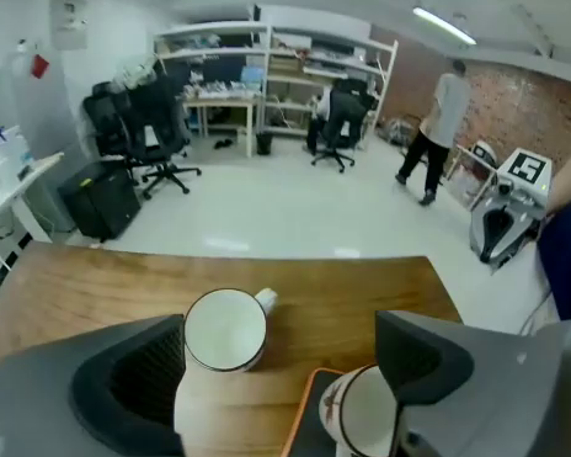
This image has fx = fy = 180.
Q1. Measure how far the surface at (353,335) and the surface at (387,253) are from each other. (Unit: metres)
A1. 1.36 m

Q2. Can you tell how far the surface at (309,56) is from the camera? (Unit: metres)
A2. 2.23 m

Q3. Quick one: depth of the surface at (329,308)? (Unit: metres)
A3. 0.27 m

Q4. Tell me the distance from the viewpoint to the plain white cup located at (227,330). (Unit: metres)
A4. 0.15 m

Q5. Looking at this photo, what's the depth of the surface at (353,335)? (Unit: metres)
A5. 0.24 m

